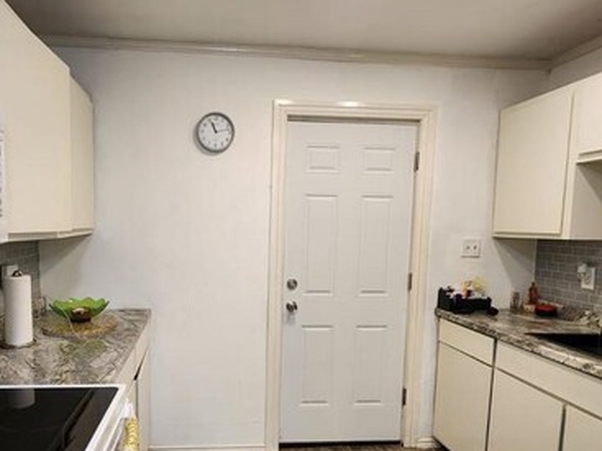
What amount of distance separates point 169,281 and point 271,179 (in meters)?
0.85

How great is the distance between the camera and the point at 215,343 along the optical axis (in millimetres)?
2534

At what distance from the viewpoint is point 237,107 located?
2569 mm

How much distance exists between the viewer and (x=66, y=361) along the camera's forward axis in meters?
1.45

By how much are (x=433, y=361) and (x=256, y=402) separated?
114 centimetres

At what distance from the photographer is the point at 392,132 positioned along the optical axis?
112 inches

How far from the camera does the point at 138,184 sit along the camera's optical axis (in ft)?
8.04

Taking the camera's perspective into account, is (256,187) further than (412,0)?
Yes

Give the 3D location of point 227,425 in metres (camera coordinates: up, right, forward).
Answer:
(-1.23, -0.46, 2.53)

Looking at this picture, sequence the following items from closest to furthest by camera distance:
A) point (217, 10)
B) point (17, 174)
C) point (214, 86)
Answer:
point (17, 174)
point (217, 10)
point (214, 86)

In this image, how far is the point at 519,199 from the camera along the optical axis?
270 cm

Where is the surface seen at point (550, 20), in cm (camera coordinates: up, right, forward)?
(96, 116, 244)

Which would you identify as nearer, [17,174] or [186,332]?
[17,174]

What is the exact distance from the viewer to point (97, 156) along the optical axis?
2.39m

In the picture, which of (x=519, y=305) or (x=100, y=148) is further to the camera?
(x=519, y=305)

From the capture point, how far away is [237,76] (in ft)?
8.45

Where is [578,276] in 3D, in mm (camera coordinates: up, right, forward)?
(-308, 1504, 2692)

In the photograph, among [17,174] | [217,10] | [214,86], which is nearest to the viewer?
[17,174]

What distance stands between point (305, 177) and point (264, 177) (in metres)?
0.26

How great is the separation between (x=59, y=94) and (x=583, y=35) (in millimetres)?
2611

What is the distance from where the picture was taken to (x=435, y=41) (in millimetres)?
2633

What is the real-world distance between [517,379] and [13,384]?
2.13m

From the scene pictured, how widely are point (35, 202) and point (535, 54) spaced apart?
2.82 m
